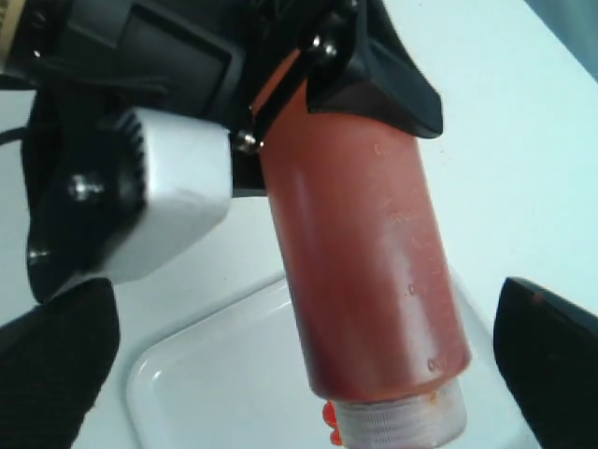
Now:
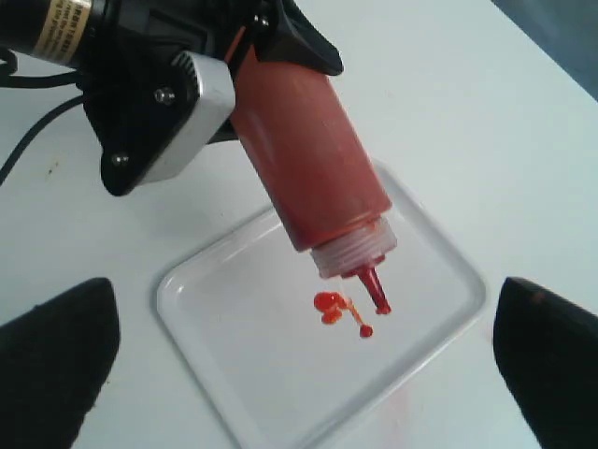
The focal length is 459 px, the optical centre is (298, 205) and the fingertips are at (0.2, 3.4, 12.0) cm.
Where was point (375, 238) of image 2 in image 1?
[434, 416]
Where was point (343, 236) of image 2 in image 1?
[386, 402]
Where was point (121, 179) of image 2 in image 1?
[45, 277]
